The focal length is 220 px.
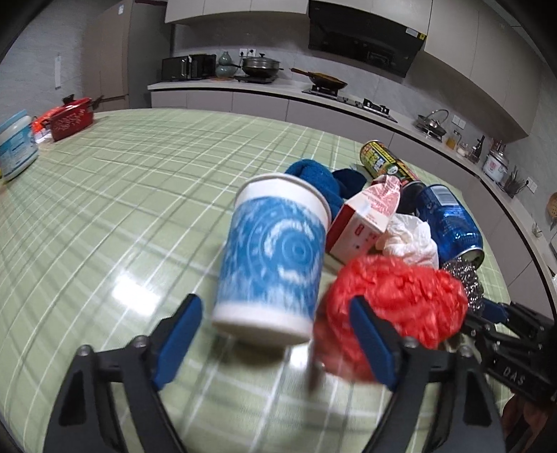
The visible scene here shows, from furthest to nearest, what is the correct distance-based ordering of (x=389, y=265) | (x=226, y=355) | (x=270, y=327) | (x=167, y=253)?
(x=167, y=253), (x=389, y=265), (x=226, y=355), (x=270, y=327)

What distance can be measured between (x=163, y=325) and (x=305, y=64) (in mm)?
2142

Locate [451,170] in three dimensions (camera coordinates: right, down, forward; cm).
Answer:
(135.3, -46.2, 125.8)

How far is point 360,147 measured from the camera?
16.32 inches

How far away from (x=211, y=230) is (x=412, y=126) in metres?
1.949

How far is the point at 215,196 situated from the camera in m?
0.220

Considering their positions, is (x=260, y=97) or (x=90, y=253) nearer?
(x=90, y=253)

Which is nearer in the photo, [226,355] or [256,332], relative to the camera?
[256,332]

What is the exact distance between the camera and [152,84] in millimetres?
1464

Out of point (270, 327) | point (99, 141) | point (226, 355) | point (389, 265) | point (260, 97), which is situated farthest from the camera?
point (260, 97)

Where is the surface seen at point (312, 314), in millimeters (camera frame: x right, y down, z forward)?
(17, 43, 100)

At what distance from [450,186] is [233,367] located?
1.868 feet

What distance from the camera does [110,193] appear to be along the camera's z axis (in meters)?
0.200

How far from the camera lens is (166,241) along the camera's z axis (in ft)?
0.543

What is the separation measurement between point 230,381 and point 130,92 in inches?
87.55

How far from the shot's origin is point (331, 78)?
137.2cm

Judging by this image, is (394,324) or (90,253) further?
(90,253)

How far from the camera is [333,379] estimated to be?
0.107 m

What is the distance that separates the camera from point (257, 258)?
0.099 m

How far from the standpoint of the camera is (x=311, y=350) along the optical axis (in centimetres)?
12.1

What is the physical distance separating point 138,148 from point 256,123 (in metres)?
0.242

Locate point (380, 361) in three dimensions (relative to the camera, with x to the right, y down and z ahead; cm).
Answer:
(4.0, 5.1, 6.5)

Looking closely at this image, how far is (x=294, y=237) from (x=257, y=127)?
1.177ft
